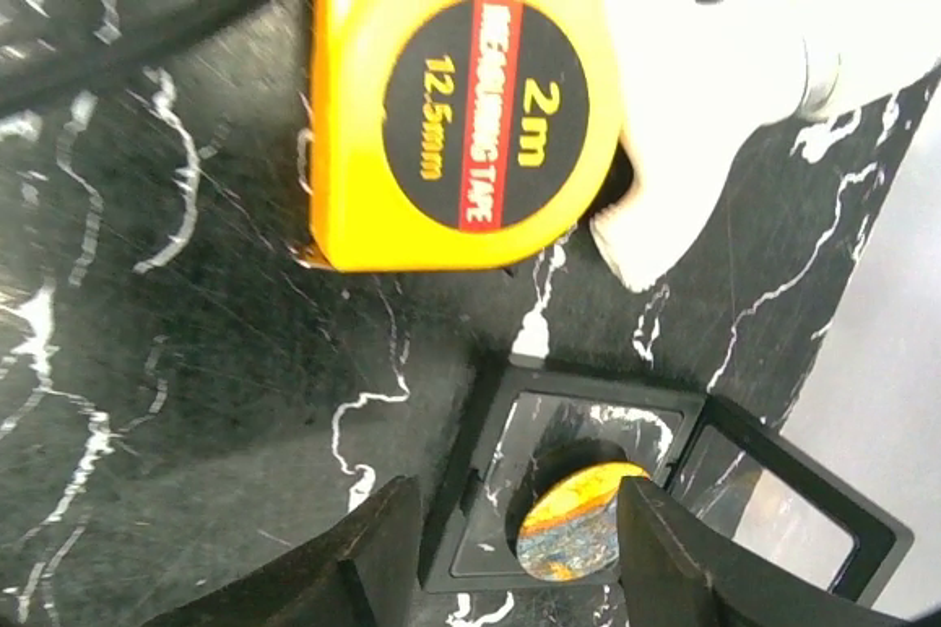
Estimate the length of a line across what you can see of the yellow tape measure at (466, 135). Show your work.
Actual size ≈ 5.7 cm
Edge pixels: (311, 135), (618, 135)
Apparent size = 618 − 311 = 307 px
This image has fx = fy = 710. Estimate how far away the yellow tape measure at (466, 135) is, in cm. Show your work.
Depth = focal length × actual size / apparent size = 710 × 5.7 / 307 = 13.2 cm
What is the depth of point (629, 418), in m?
0.195
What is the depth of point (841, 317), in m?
0.256
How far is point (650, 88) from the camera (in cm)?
13.5
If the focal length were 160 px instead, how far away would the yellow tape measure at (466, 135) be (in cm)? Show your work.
Depth = focal length × actual size / apparent size = 160 × 5.7 / 307 = 3.0 cm
